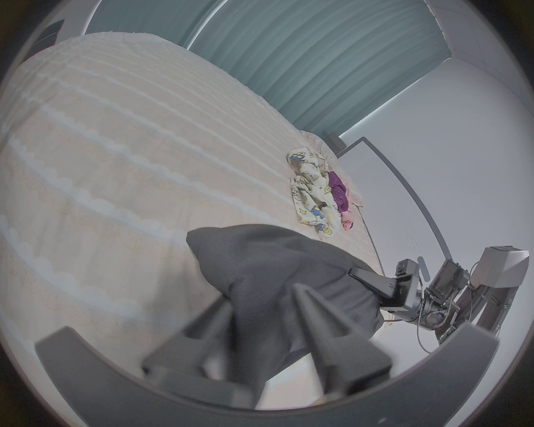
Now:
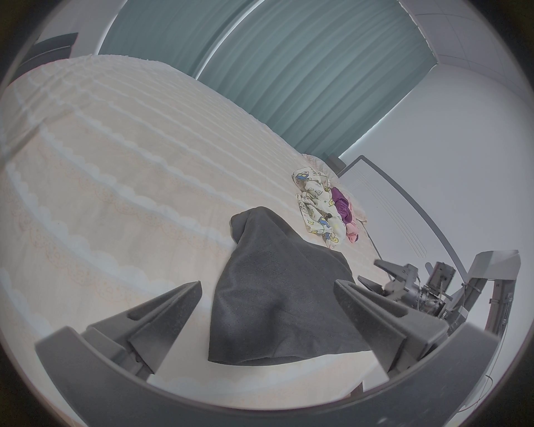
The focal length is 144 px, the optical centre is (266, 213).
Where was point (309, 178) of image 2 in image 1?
[304, 160]
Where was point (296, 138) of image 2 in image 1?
[295, 113]
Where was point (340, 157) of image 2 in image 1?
[340, 136]
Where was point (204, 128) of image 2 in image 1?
[185, 102]
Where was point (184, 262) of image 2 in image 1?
[146, 277]
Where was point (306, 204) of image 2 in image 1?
[300, 190]
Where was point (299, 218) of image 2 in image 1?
[290, 207]
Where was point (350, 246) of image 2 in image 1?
[343, 235]
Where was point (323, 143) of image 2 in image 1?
[323, 121]
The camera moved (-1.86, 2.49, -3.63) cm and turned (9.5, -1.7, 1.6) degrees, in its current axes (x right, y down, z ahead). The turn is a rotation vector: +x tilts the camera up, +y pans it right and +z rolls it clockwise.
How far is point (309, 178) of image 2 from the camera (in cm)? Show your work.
Same point in image 1: (304, 160)
Lens distortion: small
Corrected for the turn = (304, 160) rotated by (-9.5, 1.7, -1.6) degrees = (306, 184)
Disparity in y = 184 - 178 = 6 px, too small to triangulate
Estimated depth ≈ 48.1 cm
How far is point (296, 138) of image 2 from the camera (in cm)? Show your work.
Same point in image 1: (295, 113)
Lens distortion: too large to triangulate
Estimated depth ≈ 145.5 cm
